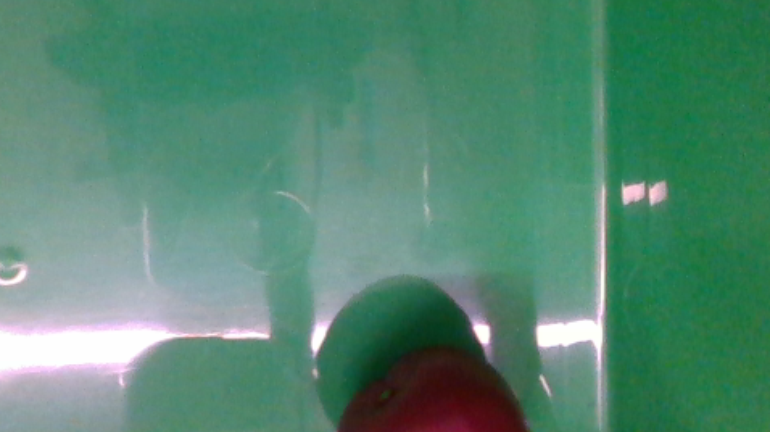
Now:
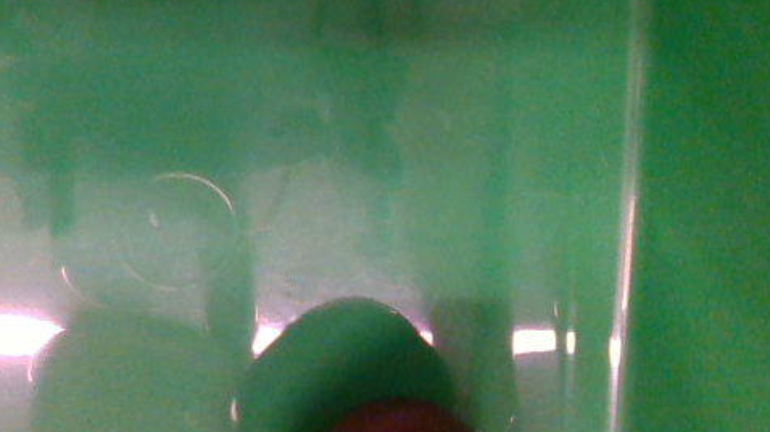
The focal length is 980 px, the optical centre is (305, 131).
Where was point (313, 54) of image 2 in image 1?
[364, 101]
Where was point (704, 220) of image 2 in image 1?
[653, 209]
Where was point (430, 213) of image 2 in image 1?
[456, 212]
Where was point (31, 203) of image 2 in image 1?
[170, 216]
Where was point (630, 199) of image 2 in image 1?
[605, 195]
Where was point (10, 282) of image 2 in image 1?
[157, 272]
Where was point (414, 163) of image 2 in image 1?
[442, 176]
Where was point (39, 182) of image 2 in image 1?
[176, 201]
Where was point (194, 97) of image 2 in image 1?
[281, 136]
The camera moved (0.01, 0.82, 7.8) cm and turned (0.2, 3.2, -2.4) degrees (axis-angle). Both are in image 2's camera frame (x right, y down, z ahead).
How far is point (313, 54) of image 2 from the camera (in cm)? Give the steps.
In image 1: (364, 101)
Lens distortion: small
Without the rotation = (364, 101) rotated by (-0.2, -3.2, 2.4) degrees = (310, 106)
Disparity in y = 106 − 54 = 52 px
Pixels from centre = 106 − 131 = -25 px
Depth = (focal length × move down − pixels from centre × move ahead) / disparity = (980 × 0.82 − (-25) × 7.8) / 52 = (803.6 − (-195)) / 52 = 998.6 / 52 = 19.2 cm
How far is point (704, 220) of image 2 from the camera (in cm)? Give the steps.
In image 1: (653, 209)
Lens distortion: small
Without the rotation = (653, 209) rotated by (-0.2, -3.2, 2.4) degrees = (589, 224)
Disparity in x = 589 − 704 = -115 px
Pixels from centre = 589 − 305 = 284 px
Depth = (focal length × move right − pixels from centre × move ahead) / disparity = (980 × 0.01 − 284 × 7.8) / (-115) = (9.8 − 2215.2) / (-115) = -2205.4 / (-115) = 19.2 cm
